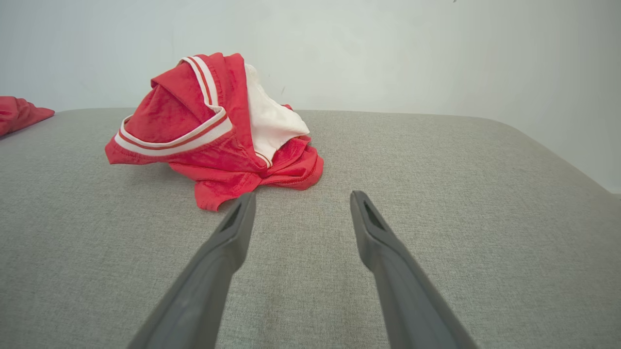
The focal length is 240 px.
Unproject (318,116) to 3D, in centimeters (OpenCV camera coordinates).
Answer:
(1.4, -13.6, 42.2)

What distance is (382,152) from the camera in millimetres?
307

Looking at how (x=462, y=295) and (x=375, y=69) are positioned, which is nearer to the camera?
(x=462, y=295)

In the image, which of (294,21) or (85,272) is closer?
(85,272)

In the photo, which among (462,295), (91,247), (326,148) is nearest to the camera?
(462,295)

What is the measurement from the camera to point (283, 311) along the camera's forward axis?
0.17 m

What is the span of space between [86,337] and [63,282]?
59 millimetres

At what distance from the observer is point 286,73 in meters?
0.60

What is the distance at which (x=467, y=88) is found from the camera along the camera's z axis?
1.895 feet

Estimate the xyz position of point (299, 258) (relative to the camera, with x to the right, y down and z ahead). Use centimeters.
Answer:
(-1.0, 5.3, 19.2)

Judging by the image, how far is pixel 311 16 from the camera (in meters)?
0.53

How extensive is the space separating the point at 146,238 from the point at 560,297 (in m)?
0.34

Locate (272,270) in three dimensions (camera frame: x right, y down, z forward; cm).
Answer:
(-3.0, 6.1, 18.6)

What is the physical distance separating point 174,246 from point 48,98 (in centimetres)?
91.7

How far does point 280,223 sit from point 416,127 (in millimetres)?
295

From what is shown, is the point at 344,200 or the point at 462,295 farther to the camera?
the point at 344,200

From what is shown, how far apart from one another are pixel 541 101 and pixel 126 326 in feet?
2.91

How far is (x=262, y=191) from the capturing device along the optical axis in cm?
24.6

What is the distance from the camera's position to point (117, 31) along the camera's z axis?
1.879 feet

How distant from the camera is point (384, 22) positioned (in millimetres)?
518

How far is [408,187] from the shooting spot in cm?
25.4

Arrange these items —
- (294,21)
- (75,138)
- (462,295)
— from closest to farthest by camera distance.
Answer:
(462,295) < (75,138) < (294,21)

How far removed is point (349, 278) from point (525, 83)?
0.70m
